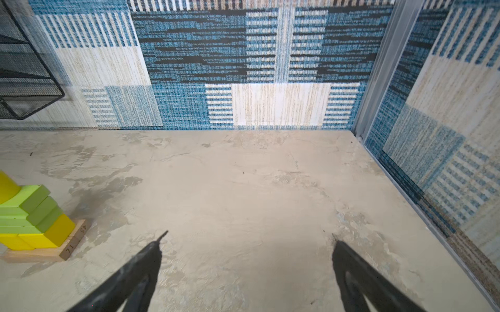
[request] Is the lime-green wooden block at pixel (40, 209) at a distance of less than 0.12 m from the tips of the gripper fingers?
Options: No | Yes
[reply] No
